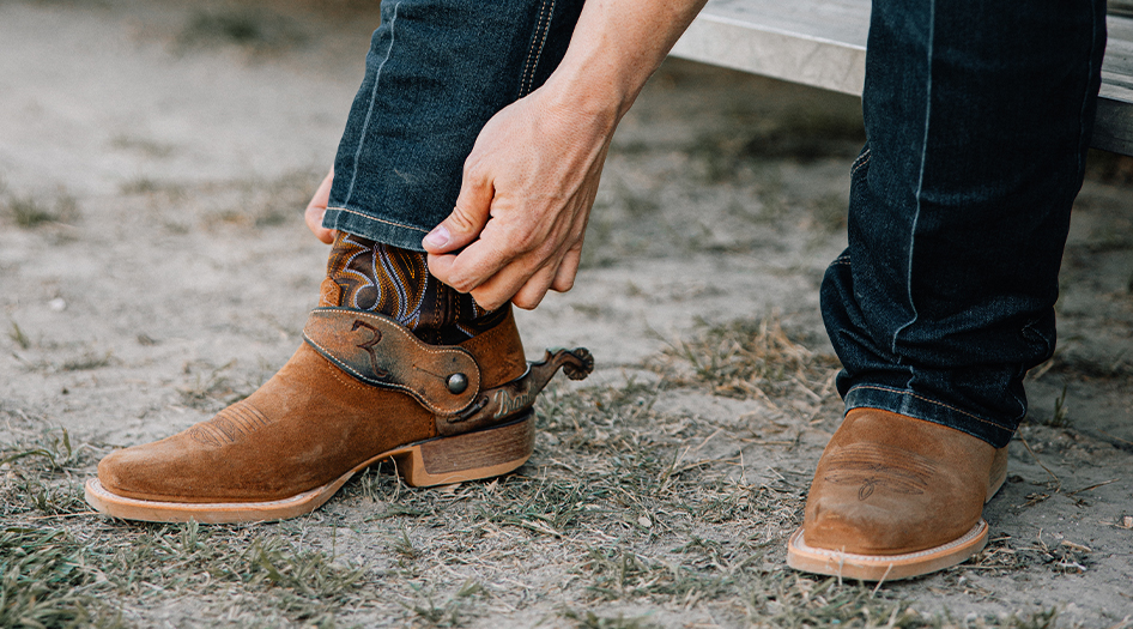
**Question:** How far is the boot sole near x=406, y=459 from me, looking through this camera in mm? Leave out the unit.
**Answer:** 929

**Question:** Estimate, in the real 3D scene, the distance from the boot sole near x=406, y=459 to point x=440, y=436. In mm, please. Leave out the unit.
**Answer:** 29

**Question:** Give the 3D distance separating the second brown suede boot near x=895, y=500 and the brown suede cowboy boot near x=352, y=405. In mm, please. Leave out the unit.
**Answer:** 361

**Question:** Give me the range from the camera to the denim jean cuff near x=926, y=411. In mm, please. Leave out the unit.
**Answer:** 836

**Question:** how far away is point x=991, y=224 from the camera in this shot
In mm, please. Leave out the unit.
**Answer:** 797

